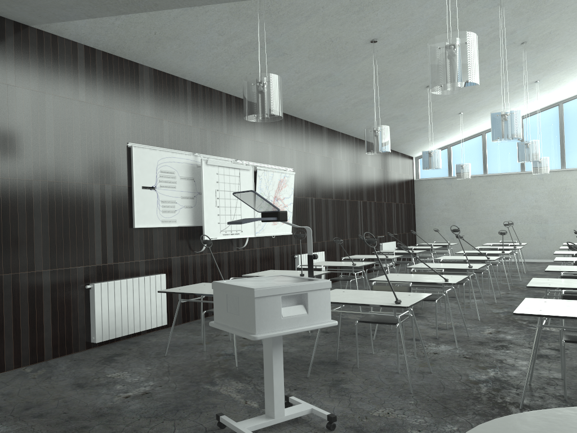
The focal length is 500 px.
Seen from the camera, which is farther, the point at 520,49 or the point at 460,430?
the point at 520,49

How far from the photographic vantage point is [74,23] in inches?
198

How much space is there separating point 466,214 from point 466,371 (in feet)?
37.6

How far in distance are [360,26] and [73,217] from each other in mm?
4383

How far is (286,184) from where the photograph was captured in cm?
862

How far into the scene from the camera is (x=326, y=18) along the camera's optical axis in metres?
6.27

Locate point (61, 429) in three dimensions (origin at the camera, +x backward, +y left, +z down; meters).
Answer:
(-3.24, 1.47, 1.38)

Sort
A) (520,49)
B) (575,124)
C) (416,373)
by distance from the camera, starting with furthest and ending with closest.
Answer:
(575,124) > (520,49) > (416,373)

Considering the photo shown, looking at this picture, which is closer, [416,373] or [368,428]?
[368,428]

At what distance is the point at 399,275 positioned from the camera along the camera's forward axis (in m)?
5.68

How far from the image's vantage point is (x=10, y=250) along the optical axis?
459 cm

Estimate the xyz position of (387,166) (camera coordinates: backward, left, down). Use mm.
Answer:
(-13598, -2691, -1372)

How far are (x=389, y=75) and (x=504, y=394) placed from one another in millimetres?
6228

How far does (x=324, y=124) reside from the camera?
1020 centimetres

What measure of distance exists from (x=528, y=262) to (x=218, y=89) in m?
10.6

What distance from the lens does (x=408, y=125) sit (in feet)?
39.4

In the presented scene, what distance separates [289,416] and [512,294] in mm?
6342

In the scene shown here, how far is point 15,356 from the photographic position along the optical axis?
15.1ft

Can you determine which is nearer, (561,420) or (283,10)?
(561,420)

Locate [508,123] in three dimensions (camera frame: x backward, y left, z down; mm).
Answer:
(-6089, -2681, -1136)

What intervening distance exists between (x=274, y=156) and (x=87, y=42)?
3.85 m

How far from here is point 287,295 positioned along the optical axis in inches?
114

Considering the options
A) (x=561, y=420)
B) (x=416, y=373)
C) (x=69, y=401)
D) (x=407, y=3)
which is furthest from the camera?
(x=407, y=3)
